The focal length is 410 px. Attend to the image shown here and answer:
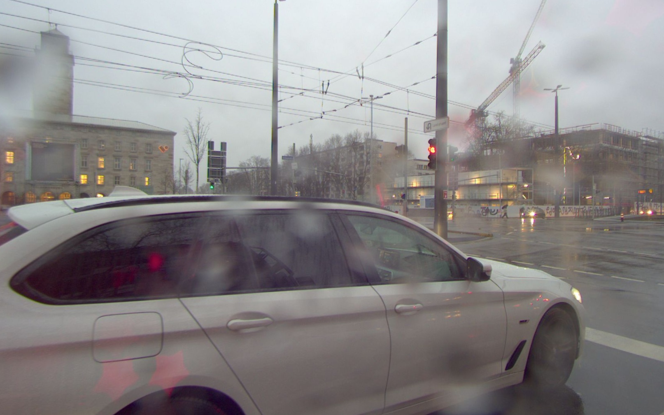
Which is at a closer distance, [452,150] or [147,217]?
[147,217]

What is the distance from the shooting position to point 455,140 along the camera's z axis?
14668 millimetres

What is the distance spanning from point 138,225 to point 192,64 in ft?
2.61

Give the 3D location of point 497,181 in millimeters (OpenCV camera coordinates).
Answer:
(30586, -4610, 76399)

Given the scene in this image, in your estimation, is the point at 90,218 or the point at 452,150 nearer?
the point at 90,218

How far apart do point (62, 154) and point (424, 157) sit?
4660 centimetres

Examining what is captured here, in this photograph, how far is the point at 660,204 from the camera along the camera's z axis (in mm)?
62442

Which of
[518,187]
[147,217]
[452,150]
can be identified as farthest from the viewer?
[518,187]

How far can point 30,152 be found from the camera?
145 ft

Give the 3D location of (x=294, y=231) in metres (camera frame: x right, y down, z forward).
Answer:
(-0.22, 0.14, 2.44)

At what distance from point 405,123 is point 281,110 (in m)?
9.60

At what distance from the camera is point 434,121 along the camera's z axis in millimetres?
14867

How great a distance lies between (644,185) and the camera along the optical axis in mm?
56183

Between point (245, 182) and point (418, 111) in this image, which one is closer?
point (245, 182)

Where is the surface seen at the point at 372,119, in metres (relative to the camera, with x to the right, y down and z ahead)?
(1.52, -3.21, 15.33)

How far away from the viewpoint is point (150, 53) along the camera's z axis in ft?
6.52

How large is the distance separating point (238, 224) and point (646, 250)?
1384 cm

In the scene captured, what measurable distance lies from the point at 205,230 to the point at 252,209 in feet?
0.89

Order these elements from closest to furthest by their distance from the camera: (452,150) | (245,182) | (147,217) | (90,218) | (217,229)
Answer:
(90,218) < (147,217) < (217,229) < (245,182) < (452,150)

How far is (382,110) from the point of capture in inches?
597

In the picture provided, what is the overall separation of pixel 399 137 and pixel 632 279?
9070 millimetres

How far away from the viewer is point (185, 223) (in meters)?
2.01

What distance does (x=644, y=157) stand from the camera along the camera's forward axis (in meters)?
40.3
